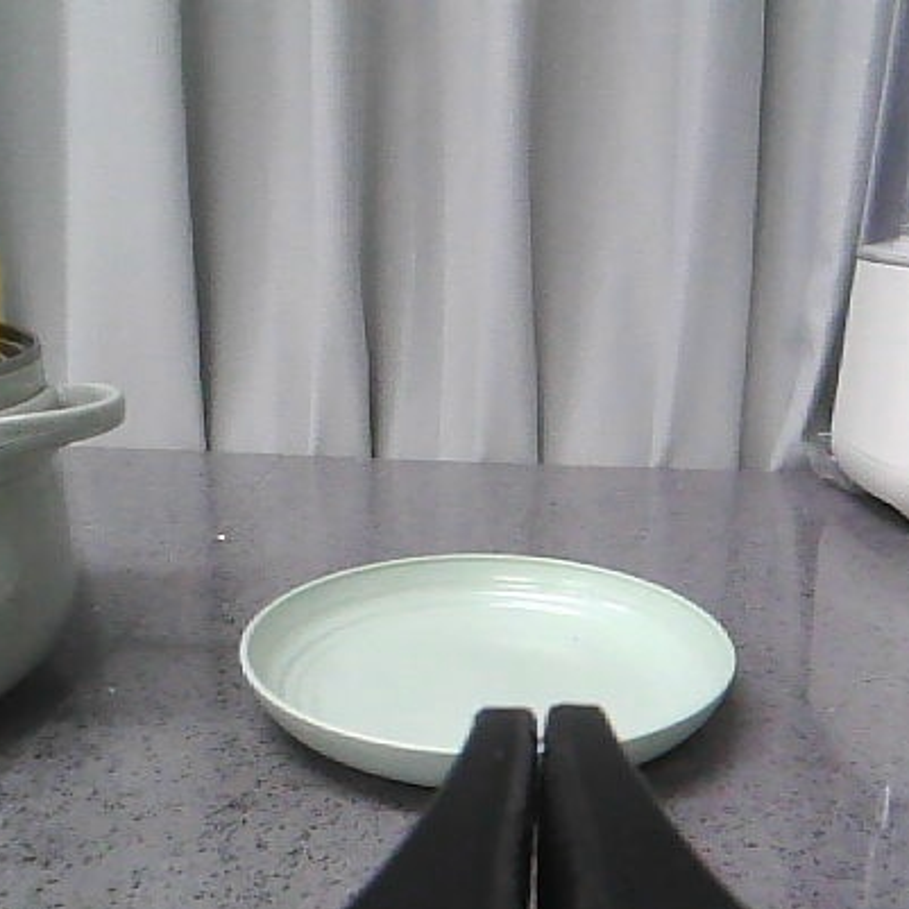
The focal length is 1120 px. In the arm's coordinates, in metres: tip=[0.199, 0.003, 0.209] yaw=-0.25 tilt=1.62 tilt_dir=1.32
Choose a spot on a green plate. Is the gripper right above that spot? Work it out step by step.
Green plate: at (477, 644)
Where the gripper would land: below the picture
Gap right in the picture ~ -0.019 m
Gap up in the picture ~ 0.348 m
Picture right, in the arm's axes = (cos(yaw), sin(yaw)) = (cos(-0.25), sin(-0.25)) = (0.969, -0.247)
Picture up, in the arm's axes = (-sin(yaw), cos(yaw)) = (0.247, 0.969)
Move = gap right * picture right + gap up * picture up = -0.019 * (0.969, -0.247) + 0.348 * (0.247, 0.969) = (0.068, 0.342) m
Goal = tip + move = (0.199, 0.003) + (0.068, 0.342) = (0.267, 0.345) m
Length of the move = sqrt(0.068**2 + 0.342**2) = 0.349 m
Lined up (within 0.02 m)? 0.349 >= 0.02, so no
